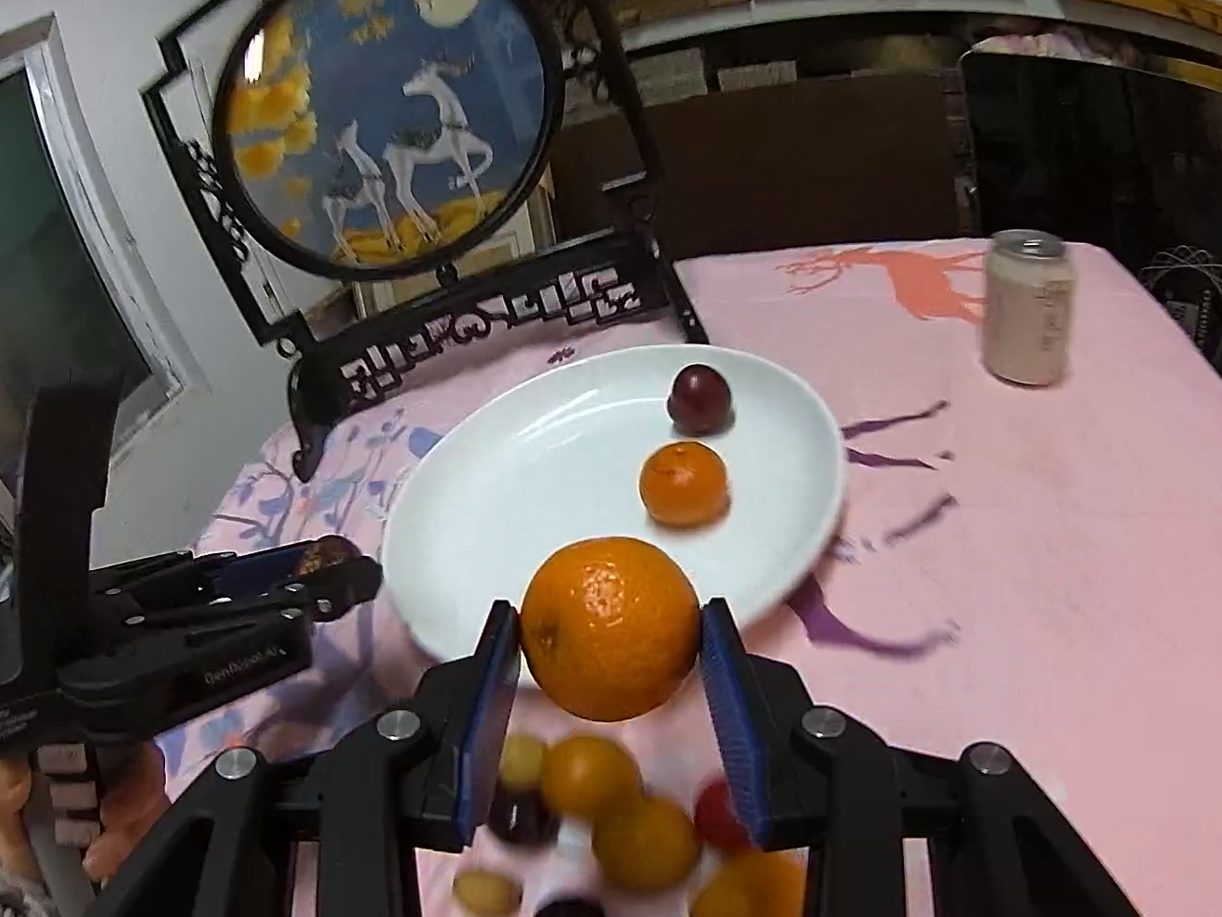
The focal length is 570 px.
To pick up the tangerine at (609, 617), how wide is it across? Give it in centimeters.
Looks like 3.8 cm.
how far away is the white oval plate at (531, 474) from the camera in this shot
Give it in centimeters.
I'd say 36.8 cm.
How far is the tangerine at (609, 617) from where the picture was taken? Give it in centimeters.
The camera is 11.0 cm from the tangerine at (609, 617).
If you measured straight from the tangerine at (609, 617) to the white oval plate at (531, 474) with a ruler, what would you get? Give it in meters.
About 0.265 m.
